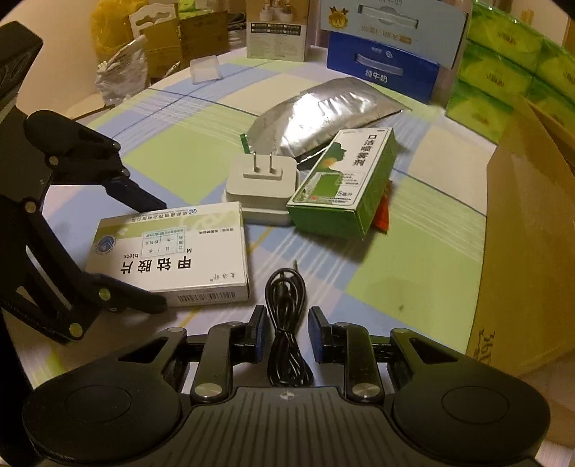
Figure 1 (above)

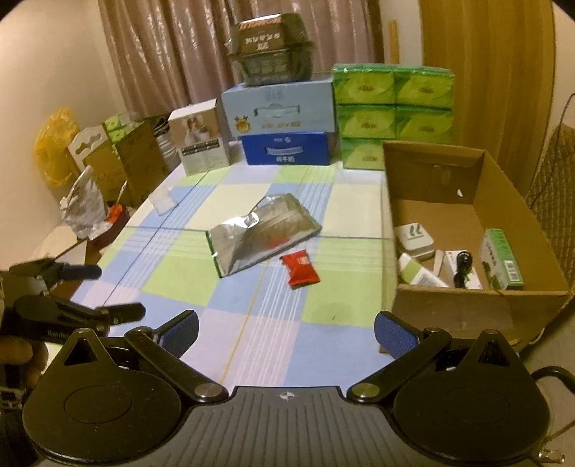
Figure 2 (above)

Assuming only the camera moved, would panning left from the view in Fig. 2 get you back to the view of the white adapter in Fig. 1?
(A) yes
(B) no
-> (B)
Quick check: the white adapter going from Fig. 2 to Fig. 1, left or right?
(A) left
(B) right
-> (A)
